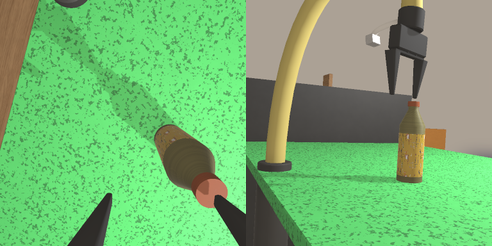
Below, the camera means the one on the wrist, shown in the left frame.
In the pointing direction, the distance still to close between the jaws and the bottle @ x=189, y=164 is 4.1 centimetres.
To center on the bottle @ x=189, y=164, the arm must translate right.
